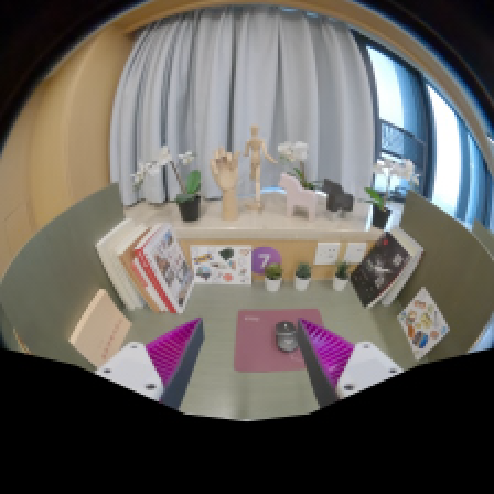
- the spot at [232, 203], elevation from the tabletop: 27.4 cm
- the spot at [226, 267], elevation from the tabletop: 7.1 cm
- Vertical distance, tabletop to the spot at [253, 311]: 0.0 cm
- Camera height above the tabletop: 48.0 cm
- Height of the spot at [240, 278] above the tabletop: 2.5 cm
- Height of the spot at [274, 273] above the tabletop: 7.2 cm
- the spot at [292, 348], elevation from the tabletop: 2.4 cm
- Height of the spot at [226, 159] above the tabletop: 42.6 cm
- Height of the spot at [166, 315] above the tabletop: 0.0 cm
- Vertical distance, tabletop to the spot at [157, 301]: 5.1 cm
